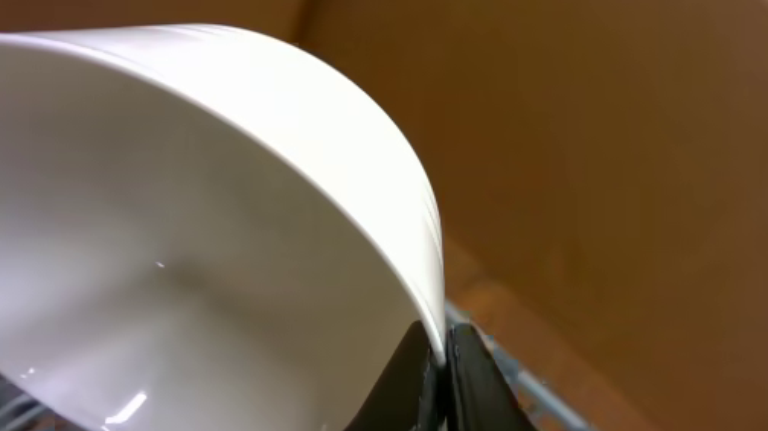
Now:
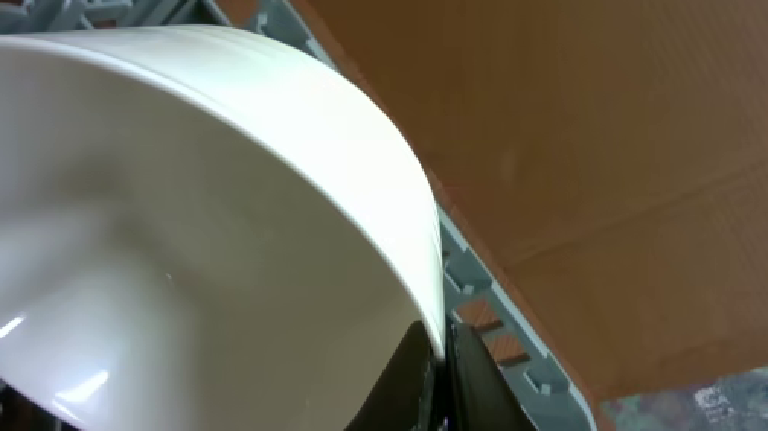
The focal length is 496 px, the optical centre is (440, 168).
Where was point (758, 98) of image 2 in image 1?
[744, 162]
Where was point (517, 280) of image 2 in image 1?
[601, 360]
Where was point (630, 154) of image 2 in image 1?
[655, 232]
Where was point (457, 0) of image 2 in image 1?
[480, 143]
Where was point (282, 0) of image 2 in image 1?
hidden
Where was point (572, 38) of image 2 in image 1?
[573, 151]
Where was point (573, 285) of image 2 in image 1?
[652, 357]
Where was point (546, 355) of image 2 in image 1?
[587, 425]
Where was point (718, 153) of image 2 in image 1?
[731, 215]
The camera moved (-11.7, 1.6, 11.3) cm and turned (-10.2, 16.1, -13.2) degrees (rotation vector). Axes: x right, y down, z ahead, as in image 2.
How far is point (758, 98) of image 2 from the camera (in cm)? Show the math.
In image 1: (744, 162)
Lens distortion: small
Corrected for the turn = (744, 162) rotated by (10.2, -16.1, 13.2) degrees = (583, 126)
Parallax in x = 583 − 758 = -175 px
Pixels from centre = 583 − 440 = 143 px
Depth = (focal length × move right − pixels from centre × move ahead) / parallax = (496 × (-11.7) − 143 × 11.3) / (-175) = (-5803.2 − 1615.9) / (-175) = -7419.1 / (-175) = 42.4 cm
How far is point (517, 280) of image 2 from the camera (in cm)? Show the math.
In image 1: (601, 360)
Lens distortion: small
Corrected for the turn = (601, 360) rotated by (10.2, -16.1, 13.2) degrees = (419, 272)
Parallax in x = 419 − 517 = -98 px
Pixels from centre = 419 − 440 = -21 px
Depth = (focal length × move right − pixels from centre × move ahead) / parallax = (496 × (-11.7) − (-21) × 11.3) / (-98) = (-5803.2 − (-237.3)) / (-98) = -5565.9 / (-98) = 56.8 cm
